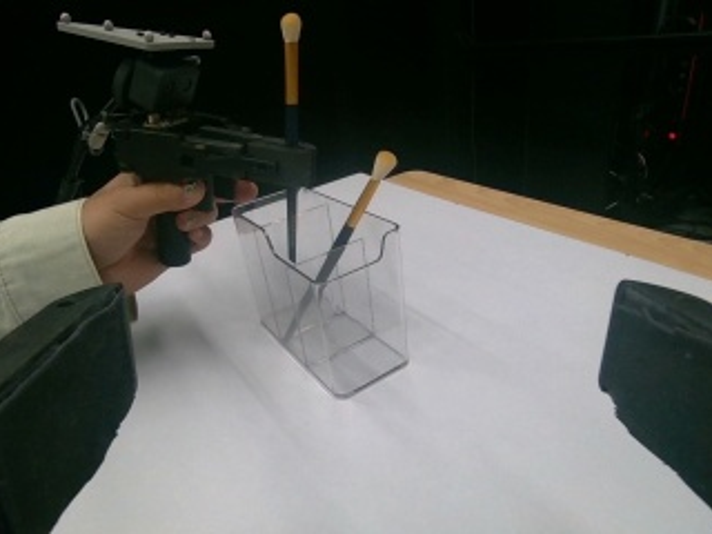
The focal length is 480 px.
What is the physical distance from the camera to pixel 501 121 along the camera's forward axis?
1632 millimetres

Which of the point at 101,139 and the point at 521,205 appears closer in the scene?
the point at 101,139

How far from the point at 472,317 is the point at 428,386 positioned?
8.5 centimetres

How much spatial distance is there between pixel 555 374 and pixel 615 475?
0.075 metres

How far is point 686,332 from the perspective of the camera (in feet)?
0.235

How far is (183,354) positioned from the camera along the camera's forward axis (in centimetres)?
36.8

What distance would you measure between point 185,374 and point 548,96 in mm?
1544

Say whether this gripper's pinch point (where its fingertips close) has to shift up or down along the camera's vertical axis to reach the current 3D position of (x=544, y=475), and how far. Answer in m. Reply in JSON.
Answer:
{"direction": "down", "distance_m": 0.096}

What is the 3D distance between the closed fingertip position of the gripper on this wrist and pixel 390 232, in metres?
0.173

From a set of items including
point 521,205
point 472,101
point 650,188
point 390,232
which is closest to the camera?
point 390,232

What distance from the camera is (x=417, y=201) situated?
1.990 ft

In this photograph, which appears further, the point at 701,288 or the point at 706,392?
the point at 701,288

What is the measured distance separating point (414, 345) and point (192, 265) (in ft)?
0.905

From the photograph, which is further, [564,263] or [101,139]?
[564,263]

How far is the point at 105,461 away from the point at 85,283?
116 mm

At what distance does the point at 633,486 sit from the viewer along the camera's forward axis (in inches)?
9.36

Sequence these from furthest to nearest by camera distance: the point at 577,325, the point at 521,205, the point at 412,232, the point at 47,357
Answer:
the point at 521,205, the point at 412,232, the point at 577,325, the point at 47,357

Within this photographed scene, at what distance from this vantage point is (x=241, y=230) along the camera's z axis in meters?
0.346

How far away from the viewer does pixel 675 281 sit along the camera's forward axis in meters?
0.388

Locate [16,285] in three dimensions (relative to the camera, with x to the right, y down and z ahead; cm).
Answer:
(-22.2, 1.2, 30.0)

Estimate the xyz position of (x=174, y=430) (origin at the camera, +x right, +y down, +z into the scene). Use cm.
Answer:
(-11.5, 10.3, 29.7)

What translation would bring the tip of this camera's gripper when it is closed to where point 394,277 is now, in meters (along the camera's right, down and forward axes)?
(0.022, -0.003, 0.183)

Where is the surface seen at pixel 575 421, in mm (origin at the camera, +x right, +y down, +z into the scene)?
(121, 86, 276)

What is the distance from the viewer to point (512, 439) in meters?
0.268

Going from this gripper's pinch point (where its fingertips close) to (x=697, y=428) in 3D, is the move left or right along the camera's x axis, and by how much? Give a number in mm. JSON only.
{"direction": "right", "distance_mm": 47}

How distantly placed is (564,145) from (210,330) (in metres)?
1.529

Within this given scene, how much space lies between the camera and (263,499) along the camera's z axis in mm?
248
